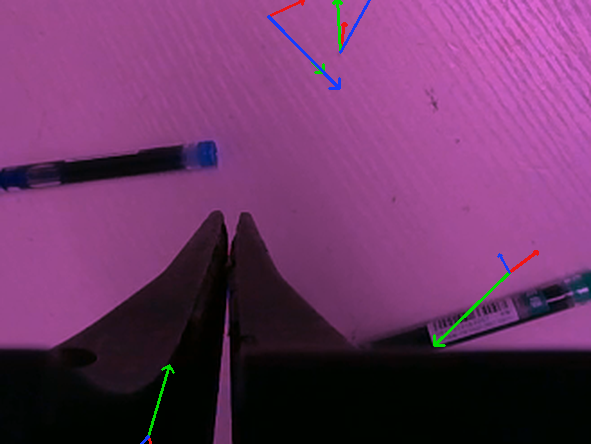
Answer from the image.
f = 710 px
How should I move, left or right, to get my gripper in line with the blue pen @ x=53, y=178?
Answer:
Left, no doubt.
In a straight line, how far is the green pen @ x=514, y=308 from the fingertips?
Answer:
13.0 centimetres.
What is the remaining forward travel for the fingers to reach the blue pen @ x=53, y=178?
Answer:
Roughly 7.9 centimetres.
